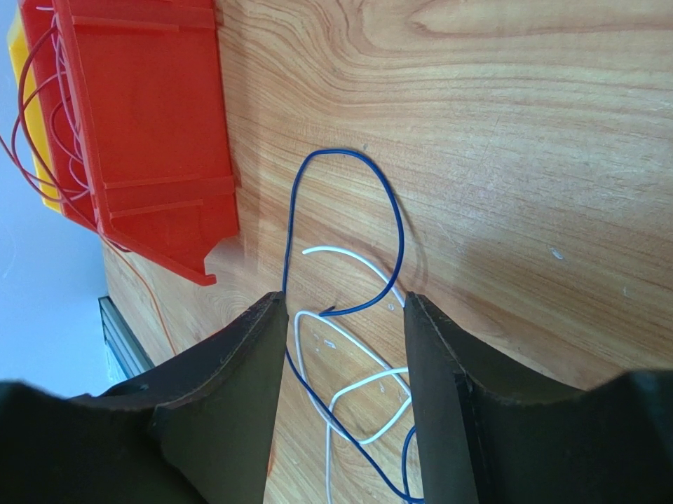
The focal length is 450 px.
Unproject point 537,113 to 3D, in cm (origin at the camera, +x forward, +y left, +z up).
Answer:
(12.2, -5.5, 3.8)

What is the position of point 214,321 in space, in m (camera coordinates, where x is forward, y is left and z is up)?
(0.348, 0.093, -0.053)

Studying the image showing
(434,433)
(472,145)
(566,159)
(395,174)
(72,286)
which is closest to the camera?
(434,433)

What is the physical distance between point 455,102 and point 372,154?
42mm

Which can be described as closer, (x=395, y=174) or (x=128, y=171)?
(x=395, y=174)

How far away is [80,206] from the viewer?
0.312m

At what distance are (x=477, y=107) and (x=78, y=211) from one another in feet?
0.922

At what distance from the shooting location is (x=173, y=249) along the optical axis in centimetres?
25.4

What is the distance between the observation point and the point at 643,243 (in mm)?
107

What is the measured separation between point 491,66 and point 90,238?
0.701 m

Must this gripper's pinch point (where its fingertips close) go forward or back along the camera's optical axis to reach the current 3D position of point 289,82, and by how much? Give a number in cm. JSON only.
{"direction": "forward", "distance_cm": 6.0}

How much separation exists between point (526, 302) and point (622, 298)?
0.027 m

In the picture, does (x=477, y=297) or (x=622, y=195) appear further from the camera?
(x=477, y=297)

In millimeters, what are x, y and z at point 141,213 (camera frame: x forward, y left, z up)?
(237, 102, 20)

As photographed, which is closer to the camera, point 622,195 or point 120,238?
point 622,195

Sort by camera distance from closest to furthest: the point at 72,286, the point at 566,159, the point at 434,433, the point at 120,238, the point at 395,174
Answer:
the point at 434,433, the point at 566,159, the point at 395,174, the point at 120,238, the point at 72,286

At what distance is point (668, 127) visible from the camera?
99 millimetres

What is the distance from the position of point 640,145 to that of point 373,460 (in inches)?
6.87

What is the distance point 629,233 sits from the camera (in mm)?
109

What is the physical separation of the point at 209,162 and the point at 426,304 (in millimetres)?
182

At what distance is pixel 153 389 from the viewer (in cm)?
7.0

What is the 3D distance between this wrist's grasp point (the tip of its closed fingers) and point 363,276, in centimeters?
4.7

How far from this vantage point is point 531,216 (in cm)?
12.9

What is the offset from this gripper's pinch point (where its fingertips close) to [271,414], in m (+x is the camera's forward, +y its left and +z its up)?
(-0.027, 0.020, -0.027)

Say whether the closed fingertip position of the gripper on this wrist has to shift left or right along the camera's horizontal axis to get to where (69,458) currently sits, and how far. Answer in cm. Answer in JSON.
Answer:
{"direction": "left", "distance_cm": 2.6}

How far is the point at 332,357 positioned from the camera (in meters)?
0.226

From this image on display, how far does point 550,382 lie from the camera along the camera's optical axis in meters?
0.074
